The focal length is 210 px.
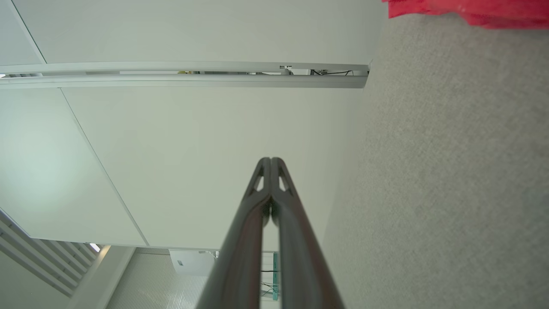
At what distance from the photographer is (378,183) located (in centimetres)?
27.3

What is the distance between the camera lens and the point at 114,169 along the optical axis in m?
0.869

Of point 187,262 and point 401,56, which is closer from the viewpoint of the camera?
point 401,56

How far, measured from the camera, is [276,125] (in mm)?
741

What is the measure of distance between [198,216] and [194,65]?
0.721 metres

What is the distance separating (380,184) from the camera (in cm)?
26.8

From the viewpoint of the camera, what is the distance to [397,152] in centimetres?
23.2

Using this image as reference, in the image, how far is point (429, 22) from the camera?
18.5 centimetres

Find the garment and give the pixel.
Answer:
(463, 10)

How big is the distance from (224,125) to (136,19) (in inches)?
14.89

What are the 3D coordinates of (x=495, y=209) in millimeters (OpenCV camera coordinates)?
(136, 36, 122)

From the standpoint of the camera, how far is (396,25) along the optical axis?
0.252m

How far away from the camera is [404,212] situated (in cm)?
21.4

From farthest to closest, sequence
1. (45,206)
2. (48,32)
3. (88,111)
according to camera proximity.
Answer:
(45,206)
(88,111)
(48,32)

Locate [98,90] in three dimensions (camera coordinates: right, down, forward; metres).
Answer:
(-0.572, -0.195, 0.669)

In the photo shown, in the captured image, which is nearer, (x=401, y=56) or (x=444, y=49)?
(x=444, y=49)

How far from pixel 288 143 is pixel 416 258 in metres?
0.612

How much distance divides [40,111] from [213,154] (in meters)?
0.626
